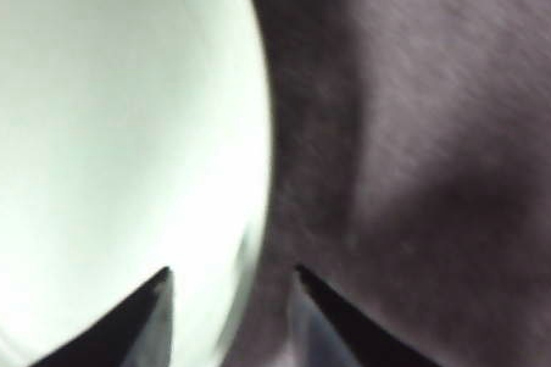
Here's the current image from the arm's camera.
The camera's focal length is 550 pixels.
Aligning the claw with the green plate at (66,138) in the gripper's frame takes 2.4 inches to the left and 0.5 inches up.
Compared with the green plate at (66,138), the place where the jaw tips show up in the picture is lower.
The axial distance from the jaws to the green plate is 3.0 inches.
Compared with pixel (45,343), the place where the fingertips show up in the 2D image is higher.
